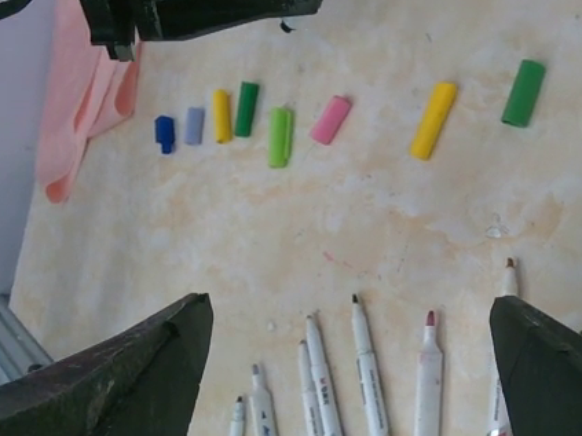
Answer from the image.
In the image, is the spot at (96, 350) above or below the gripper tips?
In the image, the spot at (96, 350) is below the gripper tips.

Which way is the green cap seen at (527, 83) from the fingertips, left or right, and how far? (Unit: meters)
I'd say 0.080 meters to the right.

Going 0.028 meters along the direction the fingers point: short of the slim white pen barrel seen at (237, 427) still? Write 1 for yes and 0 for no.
1

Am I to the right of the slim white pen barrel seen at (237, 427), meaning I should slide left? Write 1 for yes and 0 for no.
1

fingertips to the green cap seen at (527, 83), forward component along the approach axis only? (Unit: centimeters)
Approx. 13.6 centimeters.

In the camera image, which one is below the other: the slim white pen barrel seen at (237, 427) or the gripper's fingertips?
The slim white pen barrel seen at (237, 427) appears below the gripper's fingertips in the camera image.

